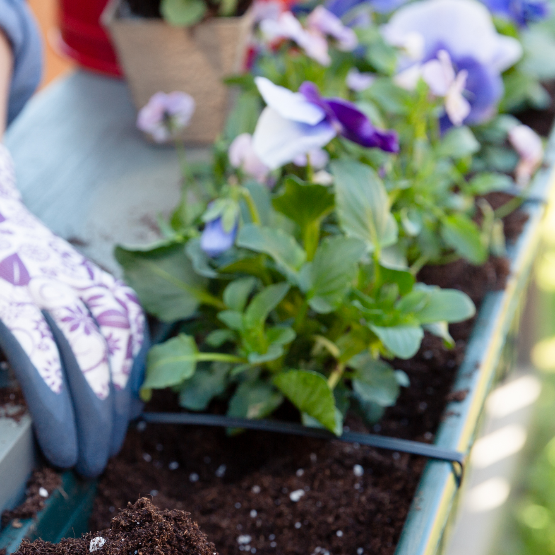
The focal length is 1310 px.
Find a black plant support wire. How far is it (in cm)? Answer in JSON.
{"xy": [315, 433], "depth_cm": 70.3}
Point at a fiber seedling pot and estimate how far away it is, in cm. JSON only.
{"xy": [181, 62], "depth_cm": 95.2}
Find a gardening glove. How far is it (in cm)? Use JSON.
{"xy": [11, 295], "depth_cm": 67.3}
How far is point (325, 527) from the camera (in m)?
0.685
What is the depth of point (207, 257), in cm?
72.0
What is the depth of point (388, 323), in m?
0.666
